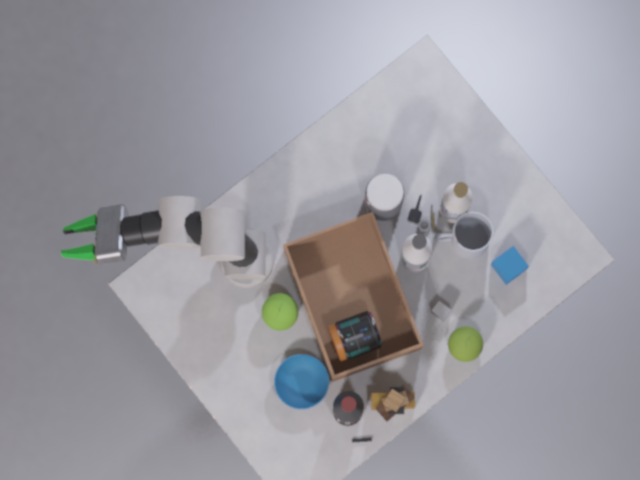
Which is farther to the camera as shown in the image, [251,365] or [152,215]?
[251,365]

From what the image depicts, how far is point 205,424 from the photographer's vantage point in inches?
193.63

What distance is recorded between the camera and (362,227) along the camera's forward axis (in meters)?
4.111

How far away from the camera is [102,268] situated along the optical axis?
4.983 metres

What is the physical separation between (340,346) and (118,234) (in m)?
0.539

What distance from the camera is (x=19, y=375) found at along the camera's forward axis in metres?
4.940

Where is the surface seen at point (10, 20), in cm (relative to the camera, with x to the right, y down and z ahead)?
(-81.7, -57.9, 509.0)

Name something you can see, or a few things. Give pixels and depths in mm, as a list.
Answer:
- block (509, 265): 4043 mm

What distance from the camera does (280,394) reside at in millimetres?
4034

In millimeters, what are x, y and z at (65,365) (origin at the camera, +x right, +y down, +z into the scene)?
(-652, 322, 4944)

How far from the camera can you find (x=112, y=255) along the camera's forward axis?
3761 millimetres

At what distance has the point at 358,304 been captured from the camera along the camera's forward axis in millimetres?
4084

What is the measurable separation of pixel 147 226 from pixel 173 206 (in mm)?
67

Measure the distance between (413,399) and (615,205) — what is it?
1.224m

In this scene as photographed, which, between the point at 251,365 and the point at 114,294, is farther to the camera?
the point at 114,294

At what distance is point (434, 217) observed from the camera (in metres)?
4.110

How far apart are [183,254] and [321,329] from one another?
0.335 metres

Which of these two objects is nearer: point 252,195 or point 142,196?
point 252,195
